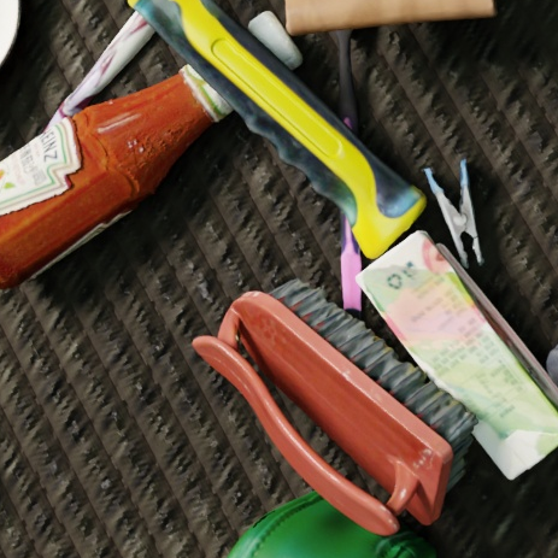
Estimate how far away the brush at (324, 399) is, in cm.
53.8
